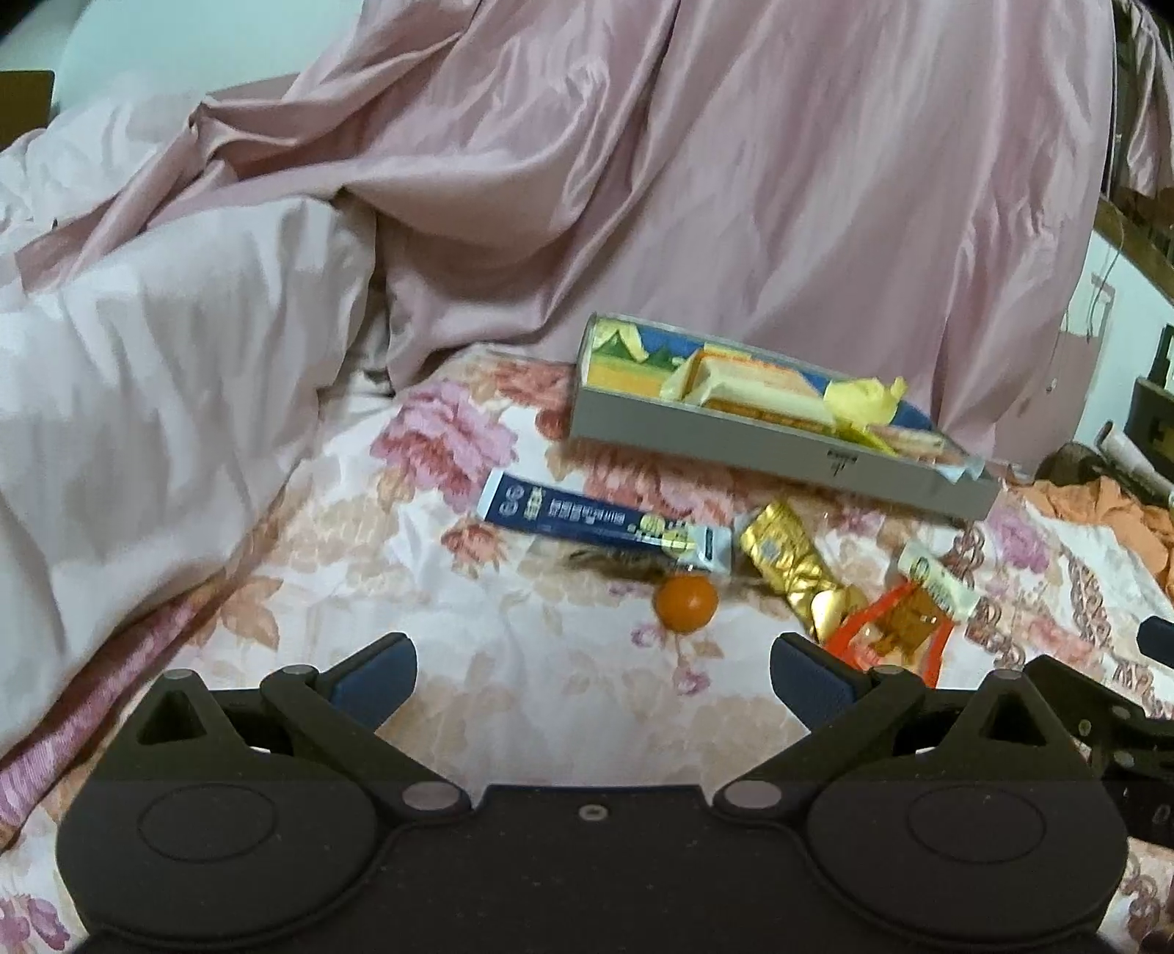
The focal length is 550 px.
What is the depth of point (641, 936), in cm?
4.0
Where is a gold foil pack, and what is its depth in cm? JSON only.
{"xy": [789, 565], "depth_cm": 33.4}
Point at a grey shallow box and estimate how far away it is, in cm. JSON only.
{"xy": [741, 439], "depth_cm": 33.5}
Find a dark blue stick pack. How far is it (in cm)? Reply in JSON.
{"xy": [587, 516], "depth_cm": 35.7}
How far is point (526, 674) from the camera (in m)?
0.250
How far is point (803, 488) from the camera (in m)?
0.380
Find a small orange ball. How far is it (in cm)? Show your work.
Pixel: (684, 602)
Endpoints: (661, 625), (708, 578)
Apparent span = √((708 - 661)² + (625 - 578)²) = 66 px
Physical span ≈ 3.8 cm
Distance from the camera = focal length · physical span / apparent span = 550 · 3.8 / 66 = 31.7 cm
